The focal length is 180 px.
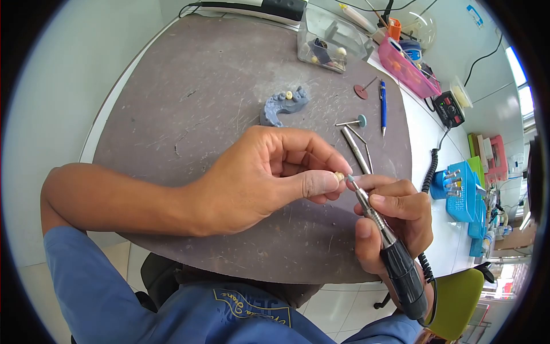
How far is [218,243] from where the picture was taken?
0.168 m

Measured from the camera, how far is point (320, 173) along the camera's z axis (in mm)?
132

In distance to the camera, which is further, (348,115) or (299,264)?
(348,115)

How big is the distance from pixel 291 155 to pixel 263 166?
0.036 m

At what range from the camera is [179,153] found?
0.170 m

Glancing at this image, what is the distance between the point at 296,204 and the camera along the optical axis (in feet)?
0.623

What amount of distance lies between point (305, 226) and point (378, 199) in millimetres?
95

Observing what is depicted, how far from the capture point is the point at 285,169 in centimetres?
16.9

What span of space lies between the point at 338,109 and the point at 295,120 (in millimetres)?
72

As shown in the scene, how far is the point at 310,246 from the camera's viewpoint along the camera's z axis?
18.7 cm

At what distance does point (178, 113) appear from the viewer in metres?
0.177

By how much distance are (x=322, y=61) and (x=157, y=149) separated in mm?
258

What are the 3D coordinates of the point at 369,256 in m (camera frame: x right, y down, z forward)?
(0.073, 0.058, 0.109)

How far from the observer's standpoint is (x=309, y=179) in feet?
0.421

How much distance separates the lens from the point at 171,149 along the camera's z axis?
169mm

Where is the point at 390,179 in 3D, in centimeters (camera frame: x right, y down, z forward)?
(10.4, 0.0, 13.0)

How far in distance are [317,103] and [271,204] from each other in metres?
0.166

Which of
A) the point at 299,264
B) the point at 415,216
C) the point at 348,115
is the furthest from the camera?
the point at 348,115

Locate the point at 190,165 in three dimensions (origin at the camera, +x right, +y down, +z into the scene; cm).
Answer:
(-8.7, -1.5, 17.3)

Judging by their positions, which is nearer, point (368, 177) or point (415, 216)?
point (415, 216)

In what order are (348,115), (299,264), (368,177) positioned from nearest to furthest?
(368,177)
(299,264)
(348,115)

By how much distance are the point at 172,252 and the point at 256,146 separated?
142 millimetres
